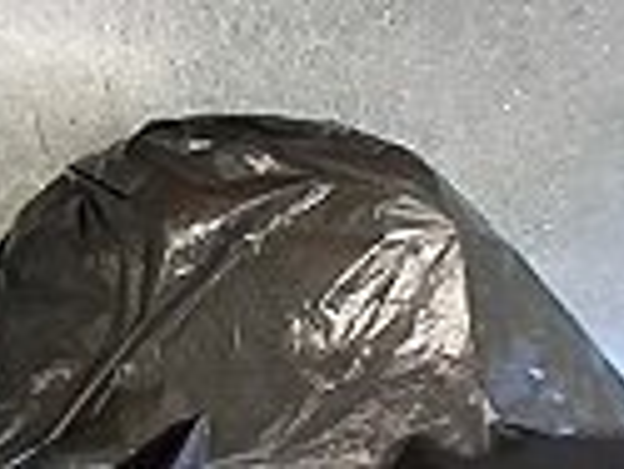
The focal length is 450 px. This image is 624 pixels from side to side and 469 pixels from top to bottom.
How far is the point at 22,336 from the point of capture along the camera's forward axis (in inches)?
5.42

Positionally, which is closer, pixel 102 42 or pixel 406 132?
pixel 102 42

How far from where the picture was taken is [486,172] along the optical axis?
466 millimetres

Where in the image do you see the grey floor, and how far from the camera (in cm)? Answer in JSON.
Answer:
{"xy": [551, 77], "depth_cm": 51.9}

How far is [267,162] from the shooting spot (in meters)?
0.15

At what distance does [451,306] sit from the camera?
14.4 cm

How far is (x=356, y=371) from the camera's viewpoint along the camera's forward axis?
0.14m

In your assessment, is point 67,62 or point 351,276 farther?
point 67,62

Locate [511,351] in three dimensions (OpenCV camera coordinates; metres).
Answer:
(0.063, 0.037, 0.151)

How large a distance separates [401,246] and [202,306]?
64mm

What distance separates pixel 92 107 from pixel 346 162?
201mm

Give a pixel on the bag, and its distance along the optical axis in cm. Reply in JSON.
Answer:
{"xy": [262, 286], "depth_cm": 13.7}

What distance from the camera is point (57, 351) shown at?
0.13 meters

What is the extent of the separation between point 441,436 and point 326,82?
0.28 meters

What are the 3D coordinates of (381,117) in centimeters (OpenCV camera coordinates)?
(5.8, -9.9, 39.0)

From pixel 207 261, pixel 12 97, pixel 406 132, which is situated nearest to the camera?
pixel 207 261

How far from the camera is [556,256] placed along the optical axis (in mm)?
545

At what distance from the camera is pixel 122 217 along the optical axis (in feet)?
0.44

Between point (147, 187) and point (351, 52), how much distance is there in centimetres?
28.4
